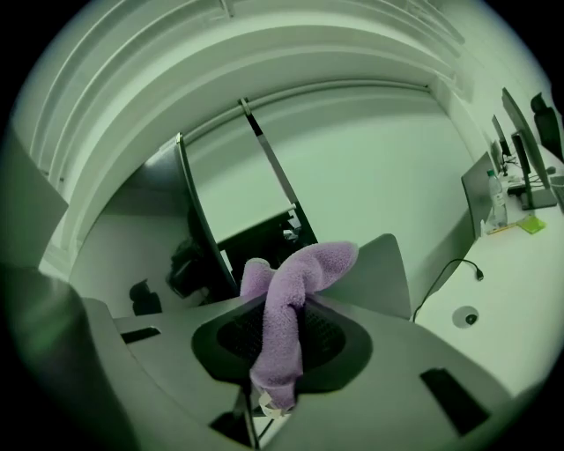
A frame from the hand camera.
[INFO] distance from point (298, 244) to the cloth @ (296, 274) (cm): 43.1
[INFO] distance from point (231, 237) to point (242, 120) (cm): 60.4
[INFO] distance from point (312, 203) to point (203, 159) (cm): 57.2
